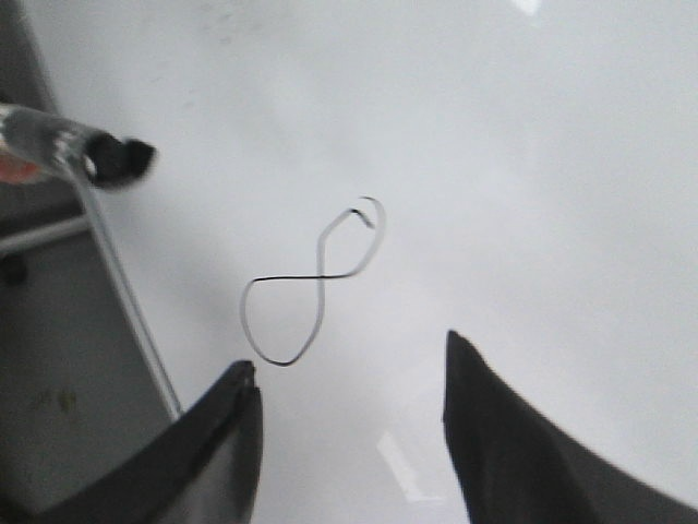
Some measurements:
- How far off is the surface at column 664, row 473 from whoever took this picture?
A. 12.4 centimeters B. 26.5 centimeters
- B. 26.5 centimeters
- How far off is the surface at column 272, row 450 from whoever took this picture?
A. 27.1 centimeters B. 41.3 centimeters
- B. 41.3 centimeters
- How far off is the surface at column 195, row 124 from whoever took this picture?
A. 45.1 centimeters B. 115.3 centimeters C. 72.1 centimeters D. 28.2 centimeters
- A. 45.1 centimeters
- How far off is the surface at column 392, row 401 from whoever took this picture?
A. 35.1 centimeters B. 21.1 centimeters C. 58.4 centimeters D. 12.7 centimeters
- A. 35.1 centimeters
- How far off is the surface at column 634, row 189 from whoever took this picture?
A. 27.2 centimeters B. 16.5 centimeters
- A. 27.2 centimeters
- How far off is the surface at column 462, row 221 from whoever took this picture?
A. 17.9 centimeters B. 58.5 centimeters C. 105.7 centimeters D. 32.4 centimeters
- D. 32.4 centimeters
